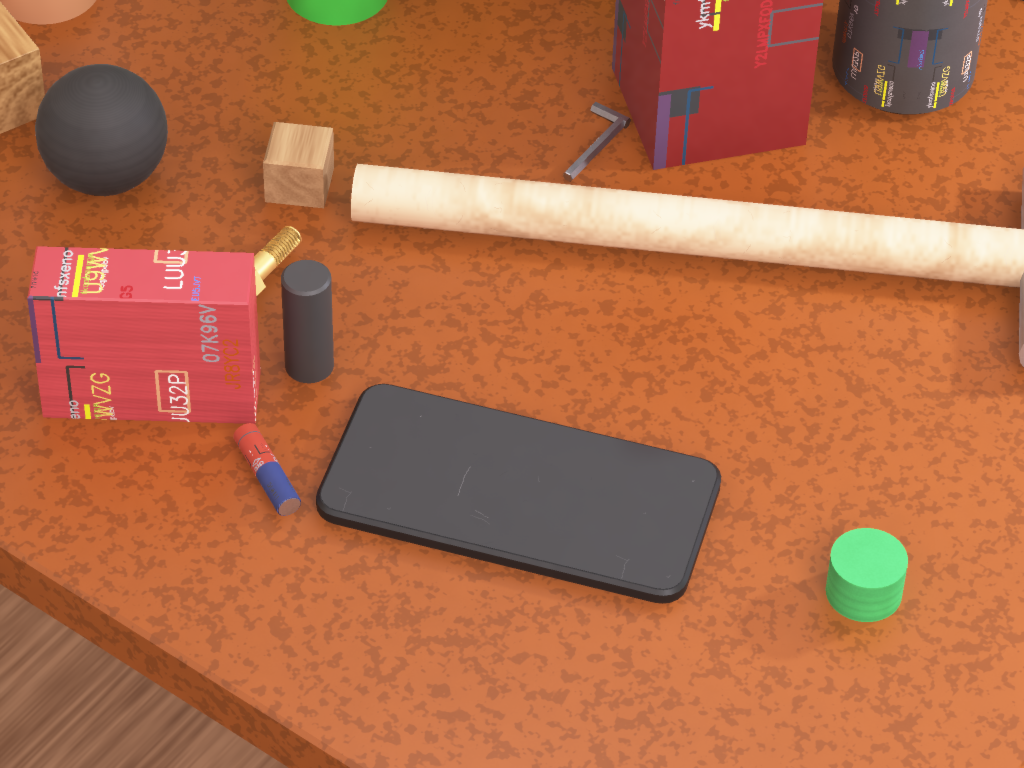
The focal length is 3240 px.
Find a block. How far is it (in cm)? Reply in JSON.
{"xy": [298, 165], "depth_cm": 139.0}
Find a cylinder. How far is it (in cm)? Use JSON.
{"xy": [307, 321], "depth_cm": 131.0}
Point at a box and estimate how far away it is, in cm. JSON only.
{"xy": [145, 334], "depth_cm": 128.4}
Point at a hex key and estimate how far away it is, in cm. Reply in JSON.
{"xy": [601, 141], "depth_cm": 143.3}
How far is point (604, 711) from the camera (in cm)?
123.0
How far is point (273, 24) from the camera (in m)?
1.488
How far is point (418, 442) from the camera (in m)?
1.308
